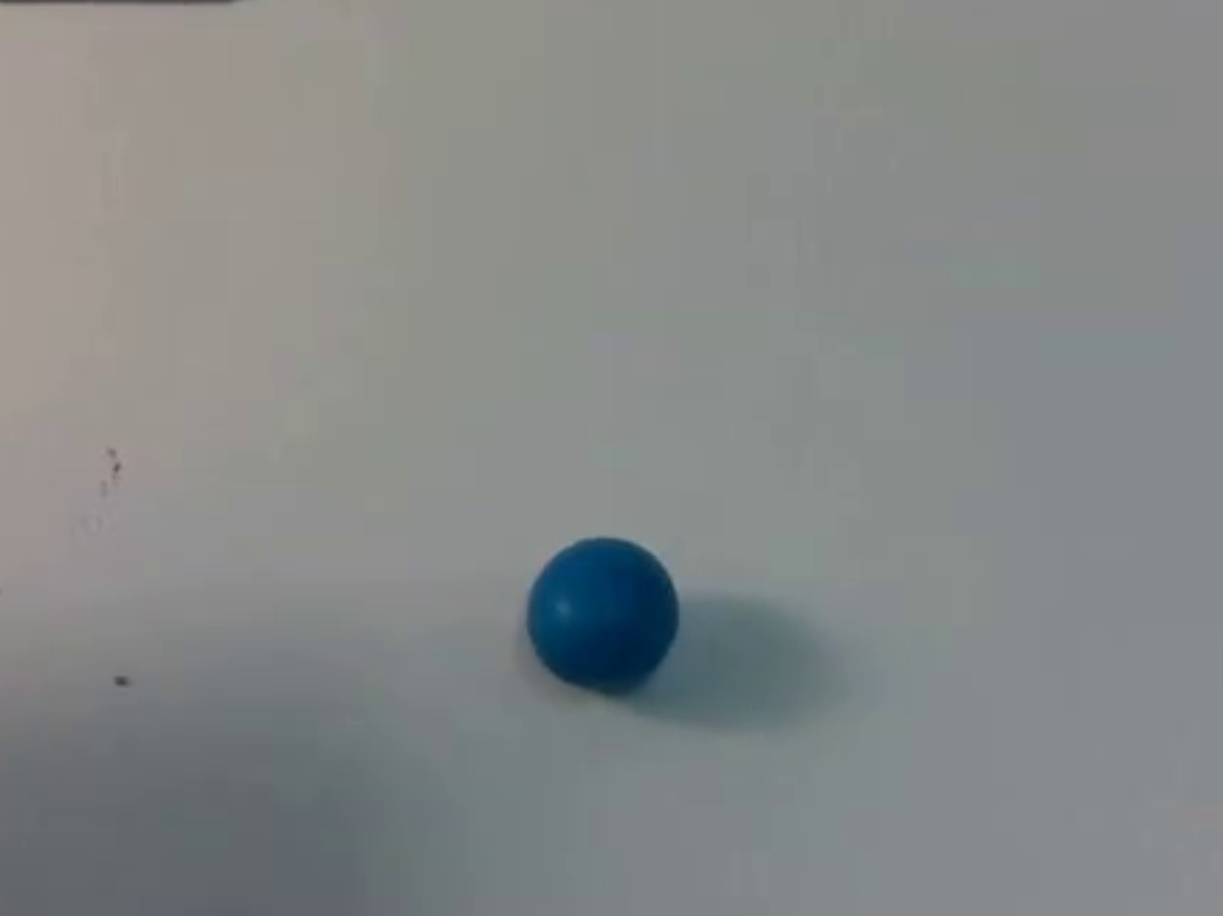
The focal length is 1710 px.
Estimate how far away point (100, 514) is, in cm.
51.7
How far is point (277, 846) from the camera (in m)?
0.47
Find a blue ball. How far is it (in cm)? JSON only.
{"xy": [604, 596], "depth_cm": 46.9}
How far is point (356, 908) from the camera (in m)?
0.46
